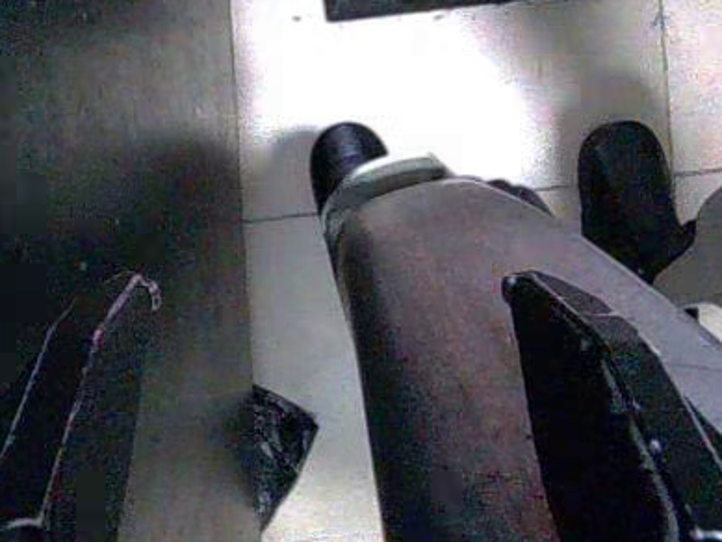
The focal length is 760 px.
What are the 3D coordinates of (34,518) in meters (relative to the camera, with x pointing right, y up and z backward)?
(-0.029, -0.022, -0.067)

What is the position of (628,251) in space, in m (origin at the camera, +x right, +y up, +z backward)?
(0.205, 0.016, -0.605)

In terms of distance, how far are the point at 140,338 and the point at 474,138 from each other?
576 mm

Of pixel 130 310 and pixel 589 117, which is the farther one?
pixel 589 117

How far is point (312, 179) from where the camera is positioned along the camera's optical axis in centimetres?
63.7

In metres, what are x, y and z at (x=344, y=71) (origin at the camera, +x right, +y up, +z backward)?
(-0.014, 0.170, -0.635)

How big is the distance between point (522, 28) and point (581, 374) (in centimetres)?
59.9

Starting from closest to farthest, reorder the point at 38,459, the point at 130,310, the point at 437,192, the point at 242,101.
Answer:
the point at 38,459 < the point at 130,310 < the point at 437,192 < the point at 242,101

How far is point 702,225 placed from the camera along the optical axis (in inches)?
19.41

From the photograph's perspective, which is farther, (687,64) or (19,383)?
(687,64)

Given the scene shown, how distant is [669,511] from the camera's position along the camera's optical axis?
0.075 m

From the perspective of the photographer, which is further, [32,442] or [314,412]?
[314,412]

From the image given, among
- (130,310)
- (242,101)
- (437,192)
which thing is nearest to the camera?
(130,310)

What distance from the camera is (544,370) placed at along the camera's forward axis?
0.341ft

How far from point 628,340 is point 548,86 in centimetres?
59.9

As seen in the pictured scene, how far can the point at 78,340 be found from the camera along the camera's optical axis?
0.085 m

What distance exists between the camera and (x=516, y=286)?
0.113m

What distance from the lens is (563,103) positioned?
656 millimetres

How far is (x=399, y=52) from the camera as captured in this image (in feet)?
2.085

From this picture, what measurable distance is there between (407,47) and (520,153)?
0.438ft

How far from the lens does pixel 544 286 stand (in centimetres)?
10.5

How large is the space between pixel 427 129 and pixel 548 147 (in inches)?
4.15
